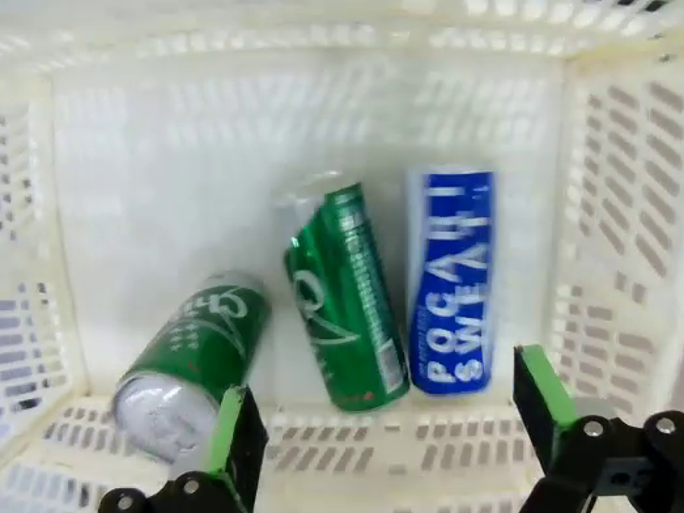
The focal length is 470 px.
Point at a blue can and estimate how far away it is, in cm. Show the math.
Pixel: (453, 282)
Endpoints: (409, 281), (490, 282)
Span in the image = √((490 − 409)² + (282 − 281)²) = 81 px
Real span ≈ 4.0 cm
Distance = focal length × real span / span in the image = 470 × 4.0 / 81 = 23.2 cm
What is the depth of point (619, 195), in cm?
21.8
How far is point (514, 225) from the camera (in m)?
0.276
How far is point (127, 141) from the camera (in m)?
0.259
